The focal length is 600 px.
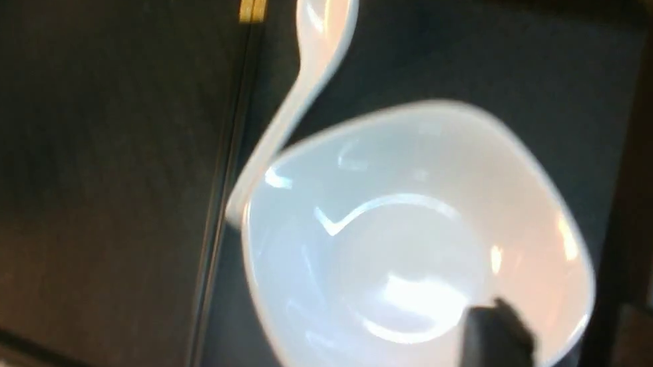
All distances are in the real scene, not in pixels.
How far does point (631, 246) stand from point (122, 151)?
24.5cm

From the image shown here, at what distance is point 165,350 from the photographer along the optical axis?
266 millimetres

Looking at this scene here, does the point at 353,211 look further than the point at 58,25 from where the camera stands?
No

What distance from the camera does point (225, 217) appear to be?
0.292m

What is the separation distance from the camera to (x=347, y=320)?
251mm

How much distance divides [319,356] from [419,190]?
0.283ft

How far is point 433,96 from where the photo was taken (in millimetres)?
315

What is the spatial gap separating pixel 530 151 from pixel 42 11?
283mm

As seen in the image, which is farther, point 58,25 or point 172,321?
point 58,25

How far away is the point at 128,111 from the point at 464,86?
0.581 ft

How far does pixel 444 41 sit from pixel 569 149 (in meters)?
0.089

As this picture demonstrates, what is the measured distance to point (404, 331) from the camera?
249 mm

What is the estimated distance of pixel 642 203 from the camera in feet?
0.872

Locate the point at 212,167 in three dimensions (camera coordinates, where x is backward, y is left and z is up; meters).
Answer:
(-0.304, 0.057, 0.008)

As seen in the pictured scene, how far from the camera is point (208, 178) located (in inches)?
11.88

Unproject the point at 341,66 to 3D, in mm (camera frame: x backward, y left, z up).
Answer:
(-327, -8, 63)

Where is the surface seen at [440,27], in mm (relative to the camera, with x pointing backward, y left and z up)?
(-334, -63, 86)

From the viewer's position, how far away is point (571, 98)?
1.012ft

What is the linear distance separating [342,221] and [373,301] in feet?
0.124

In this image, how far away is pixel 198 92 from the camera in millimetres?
325
